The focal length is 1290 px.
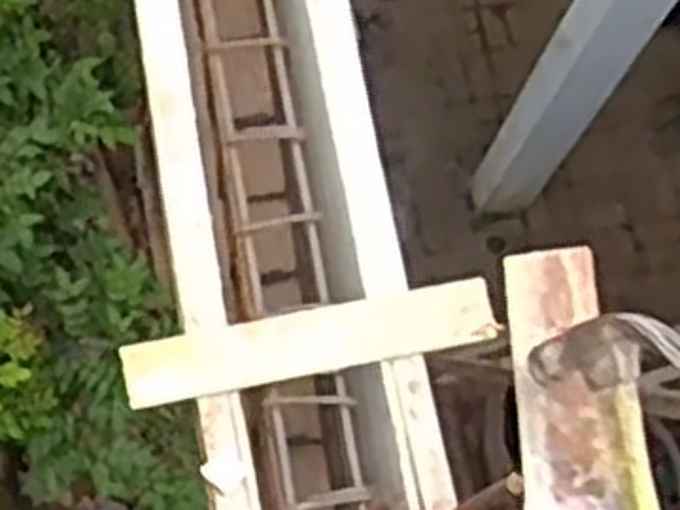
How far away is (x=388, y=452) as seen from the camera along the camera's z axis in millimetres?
1530

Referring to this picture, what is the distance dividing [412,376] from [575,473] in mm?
745

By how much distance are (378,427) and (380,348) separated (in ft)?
0.31

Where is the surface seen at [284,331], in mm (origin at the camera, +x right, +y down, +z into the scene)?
(-66, 91, 1525)

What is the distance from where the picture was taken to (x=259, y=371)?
151.1cm

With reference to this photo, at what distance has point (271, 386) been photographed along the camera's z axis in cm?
154.7

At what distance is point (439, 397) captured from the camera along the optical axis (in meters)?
1.52

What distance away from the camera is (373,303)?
1.55m

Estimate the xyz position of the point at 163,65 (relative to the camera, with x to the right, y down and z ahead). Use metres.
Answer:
(-0.221, -0.236, 1.611)

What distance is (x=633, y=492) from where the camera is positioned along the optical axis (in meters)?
0.75

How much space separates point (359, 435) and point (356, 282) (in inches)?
7.23

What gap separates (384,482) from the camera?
5.005 ft

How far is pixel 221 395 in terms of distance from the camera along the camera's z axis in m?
1.50

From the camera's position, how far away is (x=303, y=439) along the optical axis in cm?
172.1

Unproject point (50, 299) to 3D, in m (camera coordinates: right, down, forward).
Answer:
(-0.658, 0.100, 2.877)
